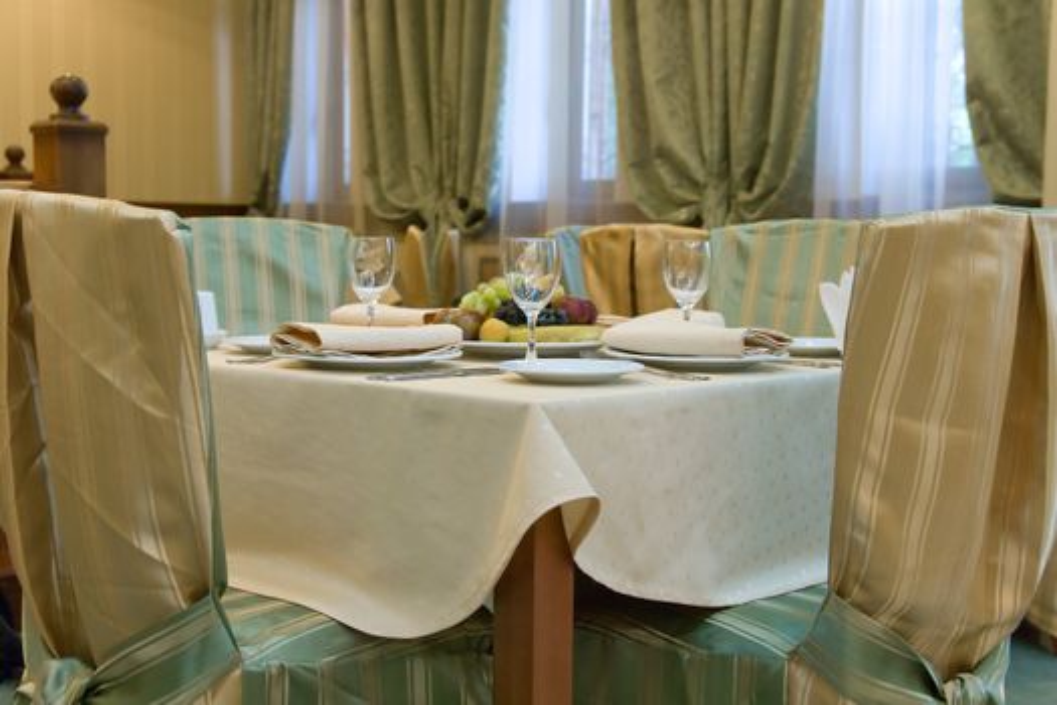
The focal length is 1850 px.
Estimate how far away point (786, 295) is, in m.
3.874
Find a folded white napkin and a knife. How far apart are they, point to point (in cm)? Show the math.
Folded white napkin: pixel (363, 339), depth: about 268.1 cm
Knife: pixel (435, 373), depth: about 259.6 cm
Gap in the image plane: about 12.0 cm
Depth gap = 268.1 - 259.6 = 8.5 cm
Straight-line distance = sqrt(gap in the image plane^2 + depth gap^2) = sqrt(12.0^2 + 8.5^2) = 14.7 cm
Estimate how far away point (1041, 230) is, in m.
2.214
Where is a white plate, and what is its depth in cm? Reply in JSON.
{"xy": [695, 359], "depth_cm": 270.7}
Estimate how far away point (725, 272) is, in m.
3.969
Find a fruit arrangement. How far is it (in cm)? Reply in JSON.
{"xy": [510, 319], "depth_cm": 306.4}
